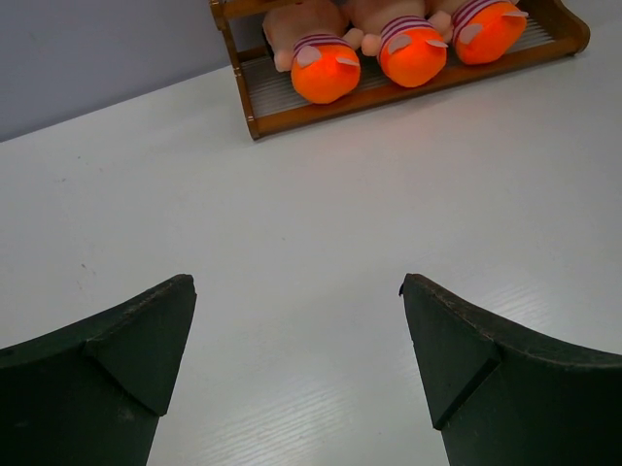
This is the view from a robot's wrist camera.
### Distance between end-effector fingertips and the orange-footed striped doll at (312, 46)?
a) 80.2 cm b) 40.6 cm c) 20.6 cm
b)

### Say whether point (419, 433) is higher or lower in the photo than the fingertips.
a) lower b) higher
a)

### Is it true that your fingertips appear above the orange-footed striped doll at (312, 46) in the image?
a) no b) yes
a)

